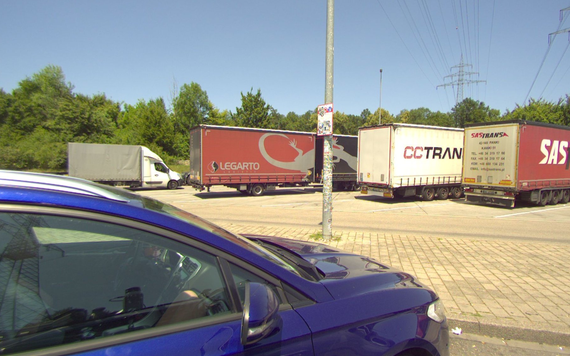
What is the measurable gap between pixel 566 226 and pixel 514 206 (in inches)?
224

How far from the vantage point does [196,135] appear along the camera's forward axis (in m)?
17.5

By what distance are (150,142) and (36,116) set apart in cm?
2644

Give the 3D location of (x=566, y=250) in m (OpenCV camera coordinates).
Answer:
(5.22, 1.30, 5.74)

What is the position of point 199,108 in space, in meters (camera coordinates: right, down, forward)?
(-11.38, -8.85, 41.20)

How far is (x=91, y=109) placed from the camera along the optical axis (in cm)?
3923

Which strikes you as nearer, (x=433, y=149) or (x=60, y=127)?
(x=433, y=149)

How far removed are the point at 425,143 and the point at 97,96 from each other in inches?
1758

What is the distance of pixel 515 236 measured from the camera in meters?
7.61

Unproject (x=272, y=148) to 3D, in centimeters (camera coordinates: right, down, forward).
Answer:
(-78, -177, 1955)

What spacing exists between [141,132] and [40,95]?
1506 cm

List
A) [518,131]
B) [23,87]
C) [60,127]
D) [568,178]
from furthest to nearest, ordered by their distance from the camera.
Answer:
[23,87] → [60,127] → [568,178] → [518,131]

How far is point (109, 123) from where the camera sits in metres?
41.3

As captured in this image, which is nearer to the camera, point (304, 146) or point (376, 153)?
point (376, 153)

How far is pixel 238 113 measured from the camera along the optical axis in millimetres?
47172

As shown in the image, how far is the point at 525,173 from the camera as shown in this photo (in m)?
14.5

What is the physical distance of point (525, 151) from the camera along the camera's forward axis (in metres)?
14.7

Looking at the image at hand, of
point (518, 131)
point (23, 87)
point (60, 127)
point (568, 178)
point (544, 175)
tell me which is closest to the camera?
point (518, 131)

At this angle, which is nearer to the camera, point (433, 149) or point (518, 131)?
point (518, 131)

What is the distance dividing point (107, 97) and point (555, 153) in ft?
166

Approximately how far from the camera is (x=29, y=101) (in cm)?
4237

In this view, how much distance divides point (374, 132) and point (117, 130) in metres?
35.8

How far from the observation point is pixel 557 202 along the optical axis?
16410 millimetres
